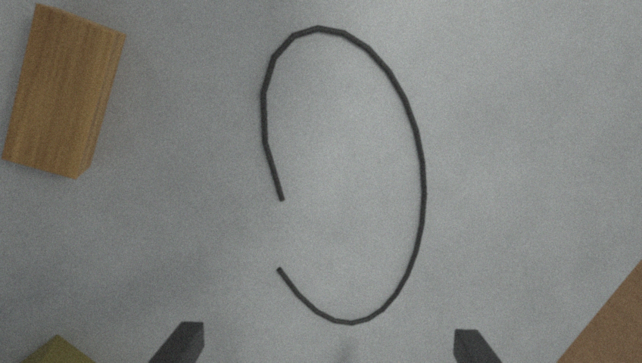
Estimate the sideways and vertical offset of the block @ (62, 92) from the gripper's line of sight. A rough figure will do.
155 millimeters left, 96 millimeters up.
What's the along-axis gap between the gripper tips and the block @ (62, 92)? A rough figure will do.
97 millimeters.
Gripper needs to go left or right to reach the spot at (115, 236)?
Left.
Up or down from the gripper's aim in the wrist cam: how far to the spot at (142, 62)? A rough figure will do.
117 millimeters up.
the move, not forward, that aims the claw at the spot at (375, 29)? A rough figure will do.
32 millimeters right, 144 millimeters up.
